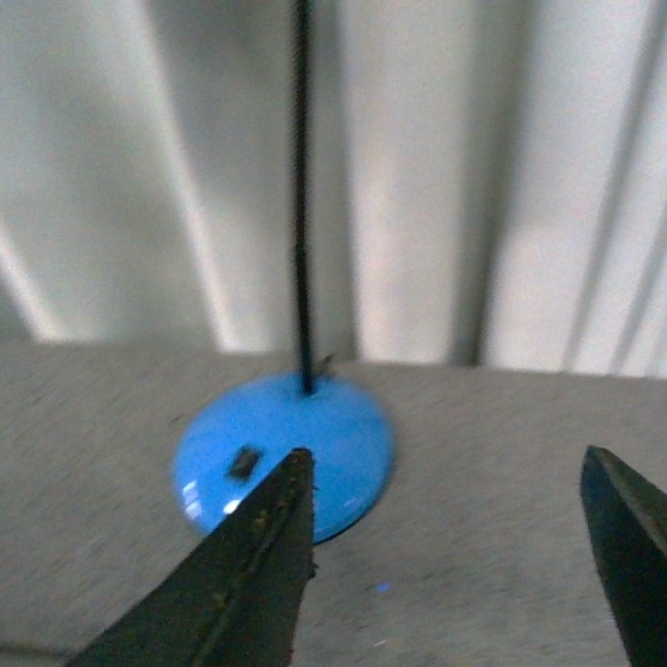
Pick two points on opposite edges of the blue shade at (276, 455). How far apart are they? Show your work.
Real size ~ 14.0 cm
Edge pixels: (179, 448), (391, 464)
Apparent size = sqrt((391 - 179)**2 + (464 - 448)**2) = 213 px
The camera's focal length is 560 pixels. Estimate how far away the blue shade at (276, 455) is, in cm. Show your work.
Depth = focal length * real size / apparent size = 560 * 14.0 / 213 = 36.8 cm
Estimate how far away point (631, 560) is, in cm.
8.1
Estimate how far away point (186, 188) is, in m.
0.356
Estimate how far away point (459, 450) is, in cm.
37.0
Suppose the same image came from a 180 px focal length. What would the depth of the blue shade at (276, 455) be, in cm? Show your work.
Depth = focal length * real size / apparent size = 180 * 14.0 / 213 = 11.8 cm
